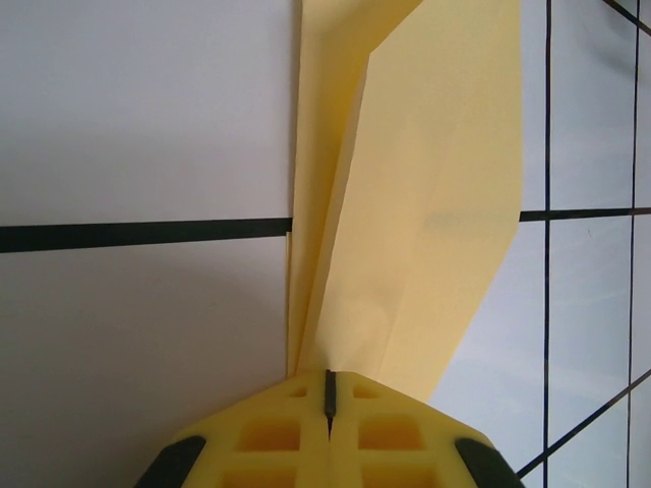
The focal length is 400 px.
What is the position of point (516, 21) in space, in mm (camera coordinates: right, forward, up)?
(68, 140, 79)

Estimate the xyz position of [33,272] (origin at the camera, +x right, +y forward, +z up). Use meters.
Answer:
(-0.045, 0.062, -0.004)

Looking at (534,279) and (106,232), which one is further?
(534,279)

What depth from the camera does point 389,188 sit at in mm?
97

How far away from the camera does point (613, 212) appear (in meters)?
0.202

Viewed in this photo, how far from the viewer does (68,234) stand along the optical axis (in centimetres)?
6.5

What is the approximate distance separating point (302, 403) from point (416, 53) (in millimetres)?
85

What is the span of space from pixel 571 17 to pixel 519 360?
0.465 ft

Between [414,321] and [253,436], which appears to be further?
[414,321]

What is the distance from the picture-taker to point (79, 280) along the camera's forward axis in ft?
0.216

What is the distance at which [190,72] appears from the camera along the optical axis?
7.5 cm

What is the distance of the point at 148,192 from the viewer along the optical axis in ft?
0.235

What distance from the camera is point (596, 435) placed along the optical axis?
199 millimetres

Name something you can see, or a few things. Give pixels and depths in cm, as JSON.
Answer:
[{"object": "paper plane", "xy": [407, 203], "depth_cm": 10.1}]

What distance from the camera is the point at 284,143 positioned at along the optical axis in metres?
0.088

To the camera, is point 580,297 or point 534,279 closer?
point 534,279

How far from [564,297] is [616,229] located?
6.6cm
